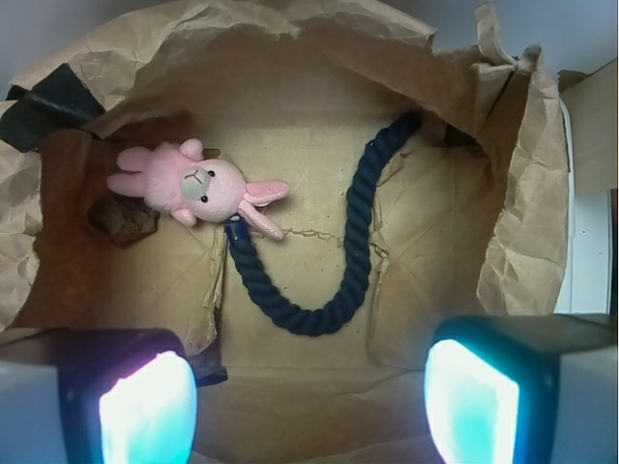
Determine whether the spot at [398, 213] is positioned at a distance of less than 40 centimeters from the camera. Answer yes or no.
yes
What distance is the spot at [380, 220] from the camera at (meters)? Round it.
0.21 meters, roughly.
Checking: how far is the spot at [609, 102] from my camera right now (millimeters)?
Roughly 171 millimeters.
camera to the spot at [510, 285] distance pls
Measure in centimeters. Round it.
Approximately 11 centimeters.
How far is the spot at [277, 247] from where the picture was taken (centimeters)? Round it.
It's about 22 centimeters away.
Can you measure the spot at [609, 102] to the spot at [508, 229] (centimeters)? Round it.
Just about 15 centimeters.
